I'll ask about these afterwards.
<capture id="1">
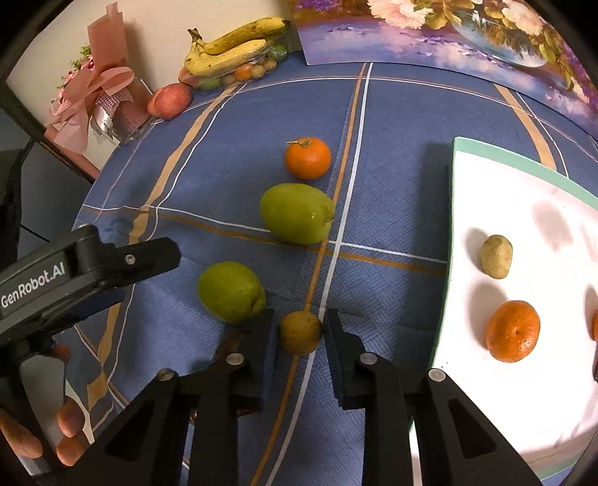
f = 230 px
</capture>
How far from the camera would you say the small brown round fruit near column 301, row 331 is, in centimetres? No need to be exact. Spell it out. twelve centimetres
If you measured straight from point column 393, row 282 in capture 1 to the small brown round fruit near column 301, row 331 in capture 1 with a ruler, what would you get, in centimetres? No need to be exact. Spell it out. six centimetres
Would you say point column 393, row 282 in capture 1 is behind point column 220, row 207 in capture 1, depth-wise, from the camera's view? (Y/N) N
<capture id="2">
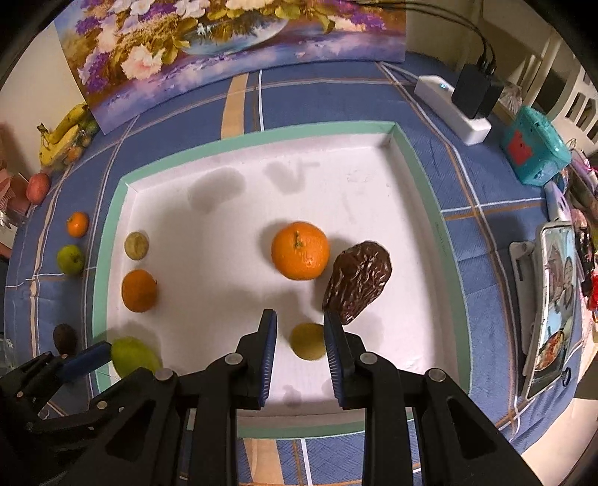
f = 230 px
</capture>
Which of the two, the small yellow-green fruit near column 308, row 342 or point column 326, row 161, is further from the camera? point column 326, row 161
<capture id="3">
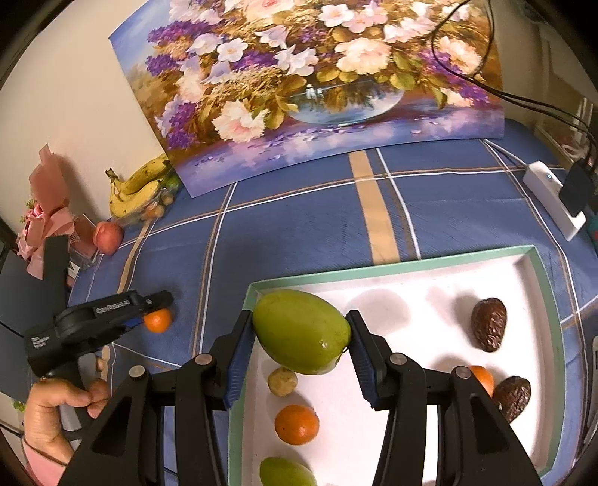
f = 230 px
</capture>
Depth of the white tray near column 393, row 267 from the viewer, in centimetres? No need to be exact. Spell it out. eighteen centimetres
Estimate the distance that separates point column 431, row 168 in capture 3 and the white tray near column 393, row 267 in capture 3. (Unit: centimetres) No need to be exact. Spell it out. seventeen centimetres
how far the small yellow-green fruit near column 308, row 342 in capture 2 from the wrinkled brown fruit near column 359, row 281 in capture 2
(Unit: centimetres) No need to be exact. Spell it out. five centimetres
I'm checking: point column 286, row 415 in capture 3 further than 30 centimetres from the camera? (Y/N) N
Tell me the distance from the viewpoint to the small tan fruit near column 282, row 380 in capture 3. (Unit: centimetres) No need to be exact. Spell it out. seventeen centimetres
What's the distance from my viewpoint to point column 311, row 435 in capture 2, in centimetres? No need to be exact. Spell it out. eleven centimetres
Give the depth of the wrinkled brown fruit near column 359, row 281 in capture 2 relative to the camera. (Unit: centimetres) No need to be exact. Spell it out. thirteen centimetres
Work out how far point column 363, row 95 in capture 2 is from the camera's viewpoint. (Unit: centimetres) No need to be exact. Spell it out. twenty-three centimetres
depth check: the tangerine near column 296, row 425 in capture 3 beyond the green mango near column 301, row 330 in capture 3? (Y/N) Y
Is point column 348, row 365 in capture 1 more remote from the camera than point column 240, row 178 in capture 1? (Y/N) N
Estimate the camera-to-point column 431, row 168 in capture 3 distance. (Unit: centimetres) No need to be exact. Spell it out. twenty-five centimetres
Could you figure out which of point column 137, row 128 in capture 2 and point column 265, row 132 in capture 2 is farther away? point column 137, row 128 in capture 2
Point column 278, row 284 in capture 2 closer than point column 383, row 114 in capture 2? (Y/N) Y
